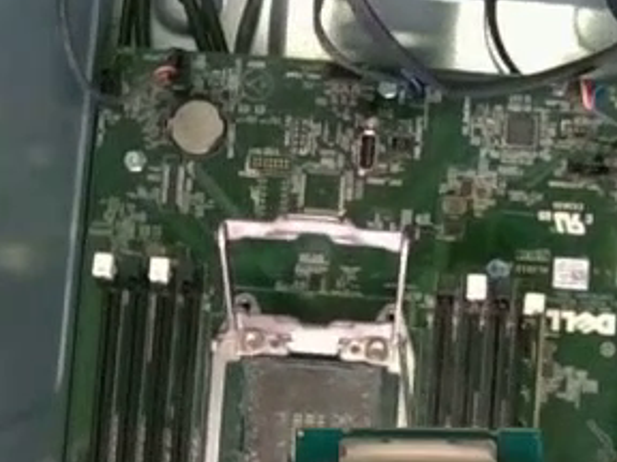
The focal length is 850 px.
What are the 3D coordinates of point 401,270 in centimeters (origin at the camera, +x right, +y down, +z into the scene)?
(3.5, 1.5, 31.7)

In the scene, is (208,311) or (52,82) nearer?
(52,82)

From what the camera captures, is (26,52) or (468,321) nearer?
(26,52)

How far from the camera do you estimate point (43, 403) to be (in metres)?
0.309

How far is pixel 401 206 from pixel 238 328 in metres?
0.076

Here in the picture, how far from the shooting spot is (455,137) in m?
0.322

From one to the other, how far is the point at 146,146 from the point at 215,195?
0.107 feet

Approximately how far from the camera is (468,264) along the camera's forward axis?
320mm

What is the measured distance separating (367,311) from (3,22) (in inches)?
6.33

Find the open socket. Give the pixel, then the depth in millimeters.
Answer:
(305, 392), 320 millimeters

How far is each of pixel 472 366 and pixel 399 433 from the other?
159mm

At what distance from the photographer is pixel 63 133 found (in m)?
0.306

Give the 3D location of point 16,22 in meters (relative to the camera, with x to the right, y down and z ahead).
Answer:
(-0.086, -0.062, 0.254)

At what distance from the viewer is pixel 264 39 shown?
0.343m

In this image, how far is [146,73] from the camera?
330mm

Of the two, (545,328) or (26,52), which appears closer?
(26,52)

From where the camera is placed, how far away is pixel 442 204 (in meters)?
0.321

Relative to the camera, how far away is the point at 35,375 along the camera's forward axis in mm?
299
